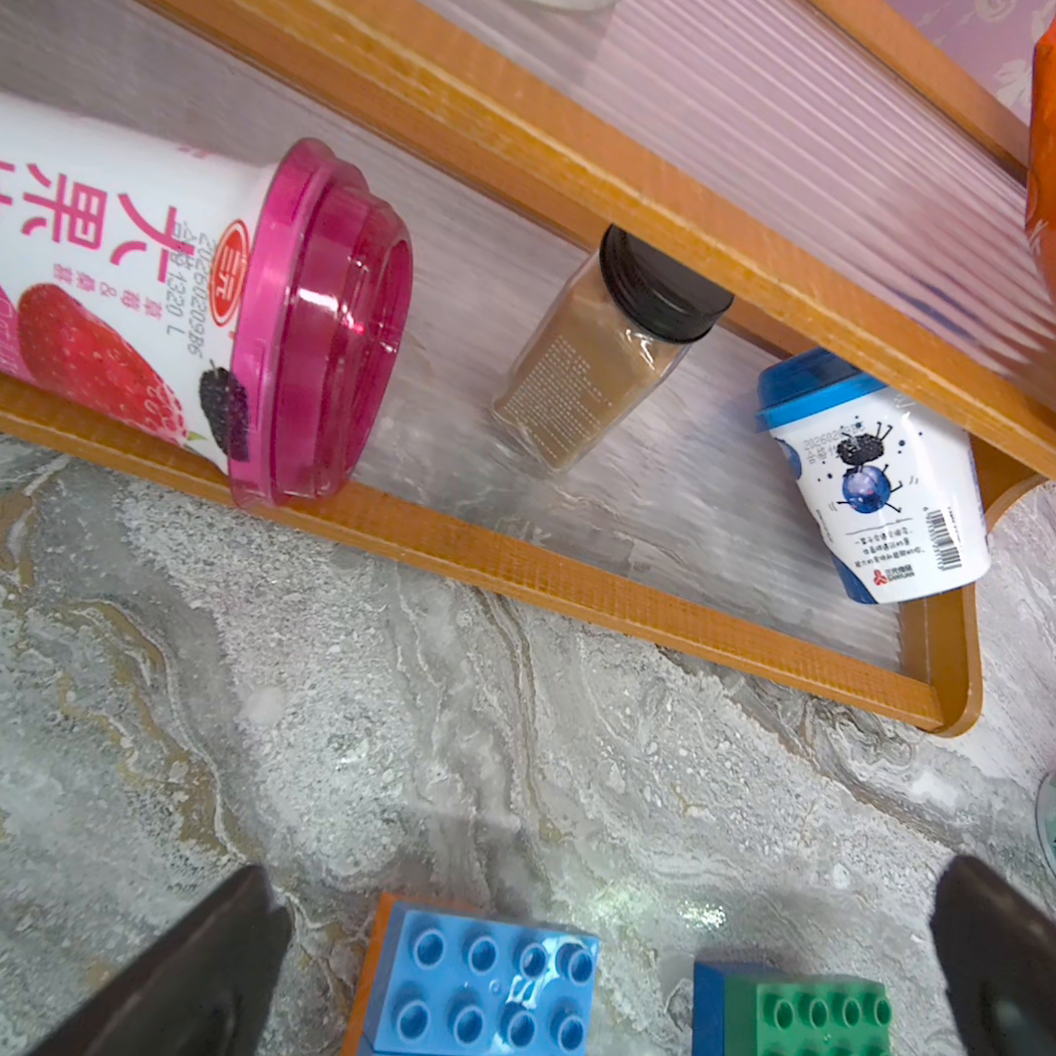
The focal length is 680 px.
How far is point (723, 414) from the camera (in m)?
0.36
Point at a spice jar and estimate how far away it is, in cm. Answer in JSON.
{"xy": [634, 307], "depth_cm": 20.1}
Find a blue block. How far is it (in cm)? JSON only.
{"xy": [481, 989], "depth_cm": 19.4}
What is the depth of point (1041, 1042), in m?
0.07
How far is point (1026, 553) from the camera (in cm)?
46.7
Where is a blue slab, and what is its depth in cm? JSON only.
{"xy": [709, 973], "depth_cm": 26.1}
